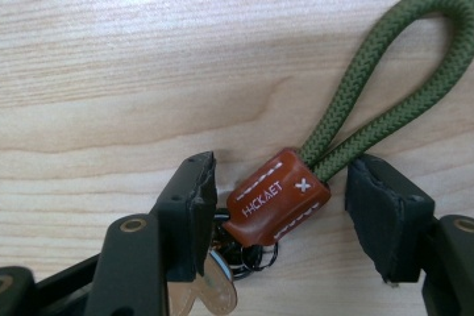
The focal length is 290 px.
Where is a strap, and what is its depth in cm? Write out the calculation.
Pixel: (312, 149)
Edge pixels: (359, 50), (421, 112)
Apparent span = sqrt((421 - 359)**2 + (112 - 50)**2) = 88 px
Physical span ~ 2.8 cm
Distance = focal length * physical span / apparent span = 290 * 2.8 / 88 = 9.2 cm
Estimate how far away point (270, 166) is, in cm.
9.9
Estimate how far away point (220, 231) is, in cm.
9.8
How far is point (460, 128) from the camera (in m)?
0.095
